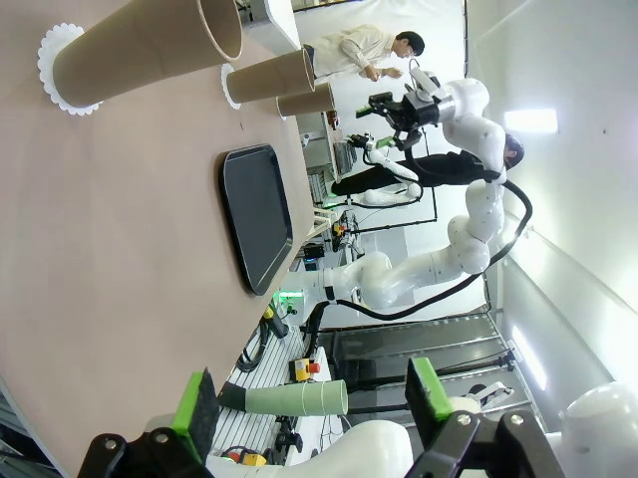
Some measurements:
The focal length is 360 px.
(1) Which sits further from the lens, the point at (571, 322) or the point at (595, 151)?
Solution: The point at (571, 322) is more distant.
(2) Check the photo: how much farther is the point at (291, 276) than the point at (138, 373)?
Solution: Just about 87 cm.
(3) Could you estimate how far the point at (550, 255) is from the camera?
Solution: The camera is 241 cm from the point at (550, 255).
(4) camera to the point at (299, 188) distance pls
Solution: I'd estimate 120 cm.
